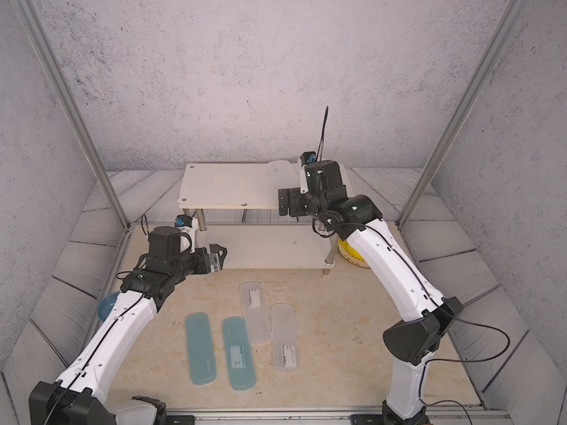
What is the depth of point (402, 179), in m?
1.119
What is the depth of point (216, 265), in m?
0.700
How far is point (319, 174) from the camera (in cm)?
56.7
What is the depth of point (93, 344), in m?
0.455
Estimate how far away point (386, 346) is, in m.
0.556
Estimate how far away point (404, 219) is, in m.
1.230
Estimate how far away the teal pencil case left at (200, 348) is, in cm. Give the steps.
Edge pixels: (196, 312), (205, 384)
True size ≈ 22.3 cm
Apparent size = √((205 − 196)² + (384 − 312)²) = 73 px
Focal length ≈ 290 px
Distance from the camera = focal length × true size / apparent size = 290 × 22.3 / 73 = 88.6 cm
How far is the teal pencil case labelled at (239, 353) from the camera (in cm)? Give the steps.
Edge pixels: (234, 315), (244, 391)
True size ≈ 22.8 cm
Apparent size = √((244 − 234)² + (391 − 315)²) = 77 px
Distance from the camera = focal length × true size / apparent size = 290 × 22.8 / 77 = 85.9 cm
